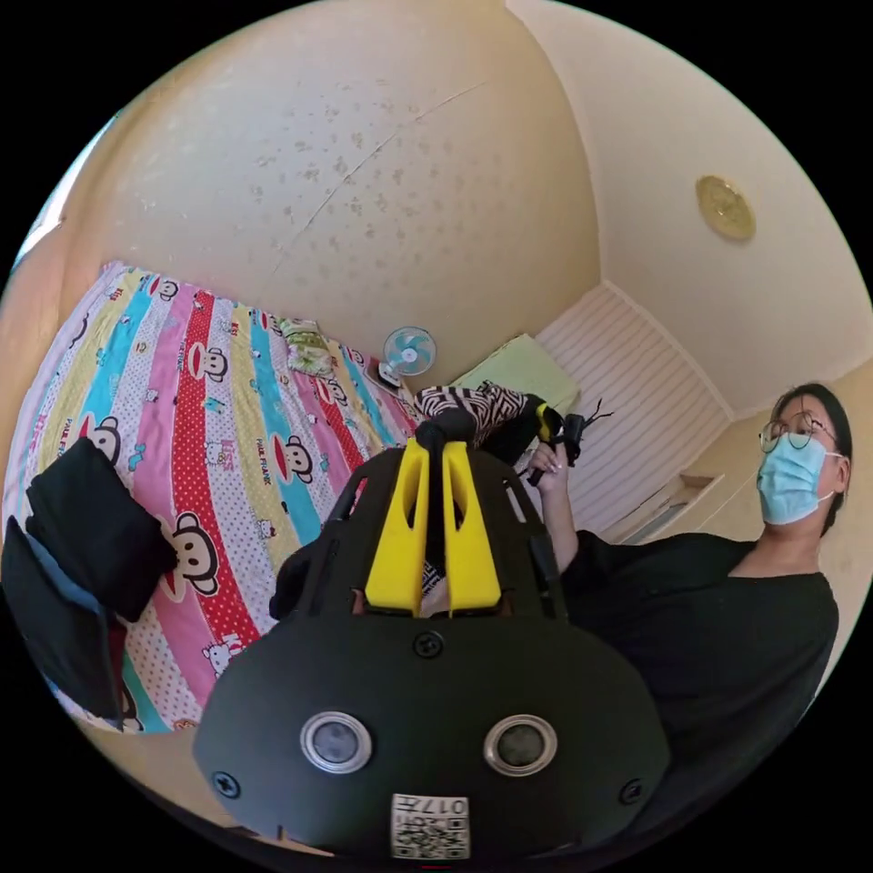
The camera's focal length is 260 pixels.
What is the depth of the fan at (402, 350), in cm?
164.5
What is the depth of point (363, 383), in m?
1.427
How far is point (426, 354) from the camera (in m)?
1.566
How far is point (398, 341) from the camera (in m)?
1.511
